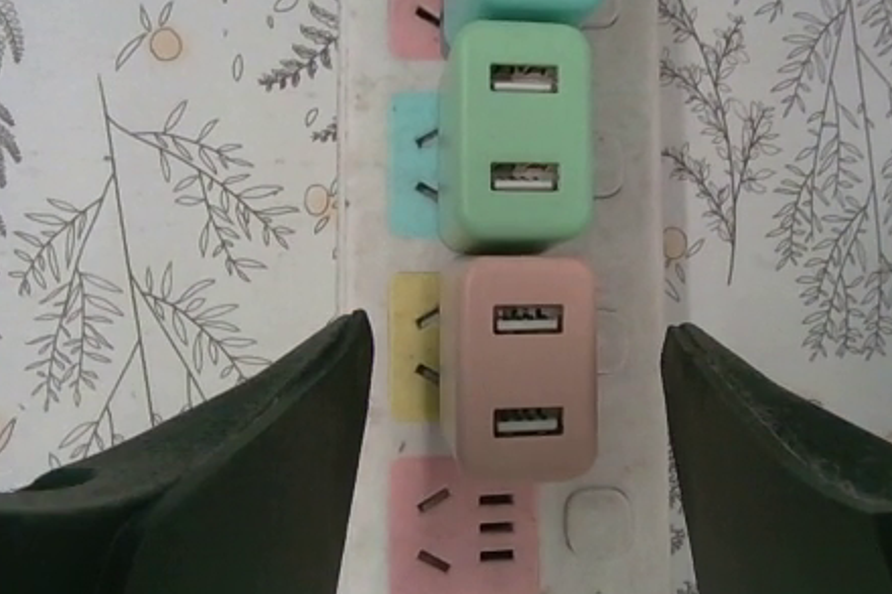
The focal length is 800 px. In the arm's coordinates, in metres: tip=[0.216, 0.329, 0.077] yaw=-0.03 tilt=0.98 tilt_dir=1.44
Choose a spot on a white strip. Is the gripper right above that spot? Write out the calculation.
White strip: pixel (633, 159)
Spot straight below the gripper: (515, 338)
Offset right in the image ~ 0.033 m
Offset up in the image ~ 0.043 m
Image right, in the arm's axes = (cos(yaw), sin(yaw)) = (cos(-0.03), sin(-0.03)) = (1.000, -0.030)
Image up, in the arm's axes = (-sin(yaw), cos(yaw)) = (0.030, 1.000)
Move = offset right * image right + offset up * image up = 0.033 * (1.000, -0.030) + 0.043 * (0.030, 1.000) = (0.034, 0.042) m
New position = tip + move = (0.216, 0.329) + (0.034, 0.042) = (0.250, 0.371) m
Length of the move = sqrt(0.034**2 + 0.042**2) = 0.054 m
Lined up (within 0.02 m)? 0.054 >= 0.02, so no
